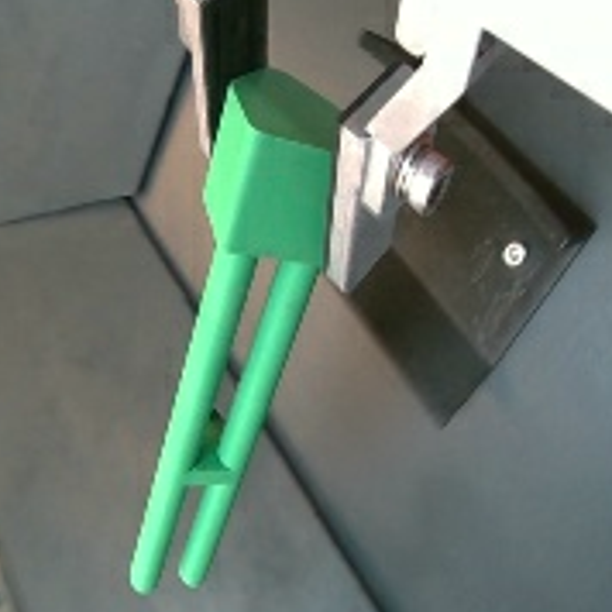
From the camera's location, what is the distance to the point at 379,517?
1.217 feet

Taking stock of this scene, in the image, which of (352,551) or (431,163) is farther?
(352,551)

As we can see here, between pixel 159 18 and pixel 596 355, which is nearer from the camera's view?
pixel 596 355

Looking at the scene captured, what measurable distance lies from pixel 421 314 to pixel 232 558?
0.187 meters

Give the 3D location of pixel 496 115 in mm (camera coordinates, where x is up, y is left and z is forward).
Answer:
(80, -105, 304)

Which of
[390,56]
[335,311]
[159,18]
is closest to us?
[390,56]

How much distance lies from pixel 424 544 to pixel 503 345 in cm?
11.5

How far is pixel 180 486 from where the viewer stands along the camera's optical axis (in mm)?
172

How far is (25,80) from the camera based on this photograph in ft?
1.402

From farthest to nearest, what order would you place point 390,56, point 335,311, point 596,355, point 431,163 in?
point 335,311, point 596,355, point 390,56, point 431,163

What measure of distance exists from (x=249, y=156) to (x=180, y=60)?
0.343 m

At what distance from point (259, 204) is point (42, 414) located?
0.371 m

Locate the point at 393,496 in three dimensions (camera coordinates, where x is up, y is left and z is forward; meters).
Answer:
(-0.095, -0.058, 0.364)

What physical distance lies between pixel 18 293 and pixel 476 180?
15.19 inches

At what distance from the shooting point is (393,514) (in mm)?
365

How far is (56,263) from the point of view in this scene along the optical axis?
46.8 cm

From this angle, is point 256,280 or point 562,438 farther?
point 256,280

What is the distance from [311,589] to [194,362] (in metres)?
0.263

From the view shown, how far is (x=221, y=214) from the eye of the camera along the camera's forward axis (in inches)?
4.97

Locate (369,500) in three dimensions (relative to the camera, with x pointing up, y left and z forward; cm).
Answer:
(-10.0, -4.3, 37.4)

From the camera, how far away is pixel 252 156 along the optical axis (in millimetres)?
118

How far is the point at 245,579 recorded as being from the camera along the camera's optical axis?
0.377 m

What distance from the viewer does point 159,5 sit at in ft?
1.329
